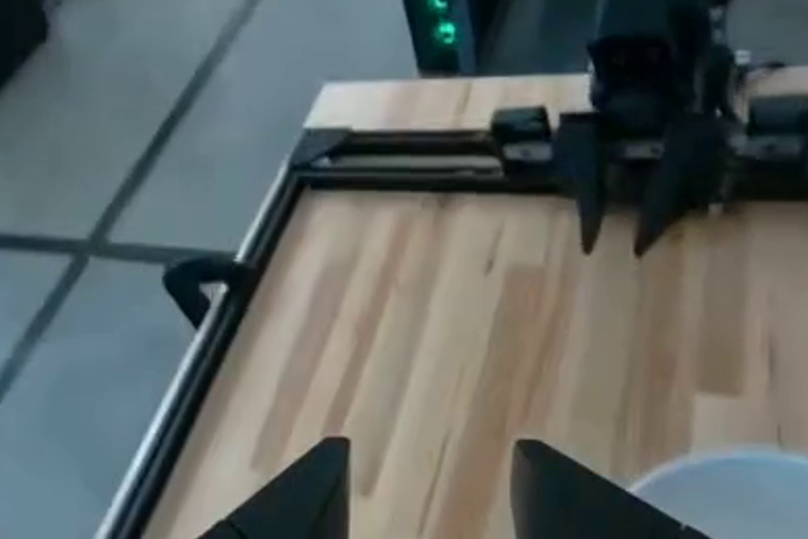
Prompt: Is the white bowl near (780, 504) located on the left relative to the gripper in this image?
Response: no

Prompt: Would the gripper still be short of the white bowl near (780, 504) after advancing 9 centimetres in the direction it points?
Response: yes

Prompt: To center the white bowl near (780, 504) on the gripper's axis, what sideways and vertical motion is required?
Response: 17.6 centimetres right and 11.7 centimetres down

